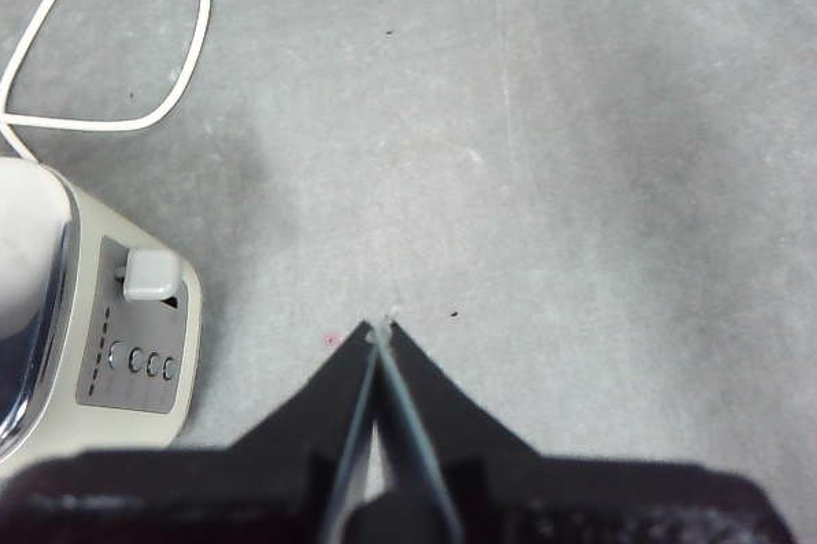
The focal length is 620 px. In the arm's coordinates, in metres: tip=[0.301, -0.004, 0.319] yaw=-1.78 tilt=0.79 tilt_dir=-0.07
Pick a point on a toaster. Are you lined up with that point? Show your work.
Toaster: pixel (36, 325)
Where the gripper would land if it went straight down: (443, 434)
Gap right in the image ≈ -0.174 m
Gap up in the image ≈ 0.033 m
Image right, in the arm's axes = (cos(yaw), sin(yaw)) = (cos(-1.78), sin(-1.78)) = (-0.208, -0.978)
Image up, in the arm's axes = (-sin(yaw), cos(yaw)) = (0.978, -0.208)
Move = gap right × image right + gap up × image up = -0.174 × (-0.208, -0.978) + 0.033 × (0.978, -0.208) = (0.068, 0.163) m
Target = tip + move = (0.301, -0.004) + (0.068, 0.163) = (0.369, 0.159) m
Distance to move = √(0.068² + 0.163²) = 0.177 m
Lined up (within 0.02 m)? 0.177 ≥ 0.02, so no
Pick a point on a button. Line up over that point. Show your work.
Button: pixel (136, 359)
Where the gripper would land if it went straight down: (443, 434)
Gap right in the image ≈ -0.164 m
Gap up in the image ≈ 0.031 m
Image right, in the arm's axes = (cos(yaw), sin(yaw)) = (cos(-1.78), sin(-1.78)) = (-0.208, -0.978)
Image up, in the arm's axes = (-sin(yaw), cos(yaw)) = (0.978, -0.208)
Move = gap right × image right + gap up × image up = -0.164 × (-0.208, -0.978) + 0.031 × (0.978, -0.208) = (0.064, 0.154) m
Target = tip + move = (0.301, -0.004) + (0.064, 0.154) = (0.365, 0.150) m
Distance to move = √(0.064² + 0.154²) = 0.167 m
Already lined up (within 0.02 m)? 0.167 ≥ 0.02, so no
